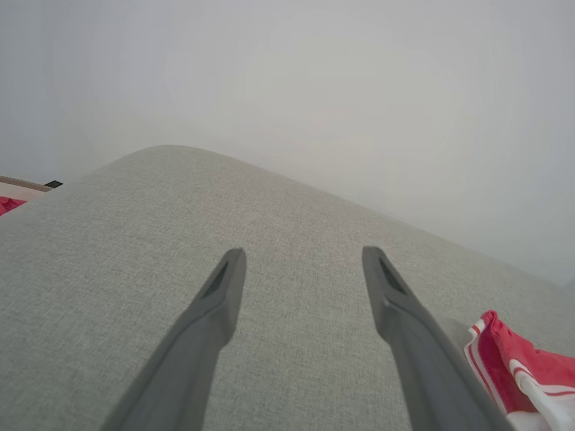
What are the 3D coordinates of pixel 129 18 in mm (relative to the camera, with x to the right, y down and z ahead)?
(-300, -376, 558)

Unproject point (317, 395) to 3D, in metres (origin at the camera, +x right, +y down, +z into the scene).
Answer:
(0.020, 0.121, 0.197)

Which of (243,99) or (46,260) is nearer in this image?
(46,260)

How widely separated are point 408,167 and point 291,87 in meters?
0.29

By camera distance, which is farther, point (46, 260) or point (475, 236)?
point (475, 236)

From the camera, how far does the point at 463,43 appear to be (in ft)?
1.53

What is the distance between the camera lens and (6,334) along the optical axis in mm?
181

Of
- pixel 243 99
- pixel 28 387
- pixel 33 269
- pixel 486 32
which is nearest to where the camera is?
pixel 28 387

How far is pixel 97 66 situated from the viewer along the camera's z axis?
625mm

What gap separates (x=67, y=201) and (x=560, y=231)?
900mm

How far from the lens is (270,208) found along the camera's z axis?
1.172 ft

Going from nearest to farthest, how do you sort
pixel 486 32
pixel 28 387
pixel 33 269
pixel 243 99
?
pixel 28 387
pixel 33 269
pixel 486 32
pixel 243 99

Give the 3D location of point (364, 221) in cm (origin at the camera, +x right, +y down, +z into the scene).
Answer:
(10.1, 0.9, 38.2)

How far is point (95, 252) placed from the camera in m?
0.25

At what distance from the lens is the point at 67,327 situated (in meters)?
0.20

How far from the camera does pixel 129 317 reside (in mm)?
210

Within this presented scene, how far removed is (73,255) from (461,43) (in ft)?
2.00

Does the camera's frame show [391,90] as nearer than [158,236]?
No

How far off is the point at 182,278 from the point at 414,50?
1.700ft

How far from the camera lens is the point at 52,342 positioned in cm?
18.6

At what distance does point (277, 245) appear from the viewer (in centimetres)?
30.3

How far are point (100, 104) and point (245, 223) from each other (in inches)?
22.55

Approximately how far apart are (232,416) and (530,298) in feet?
1.19
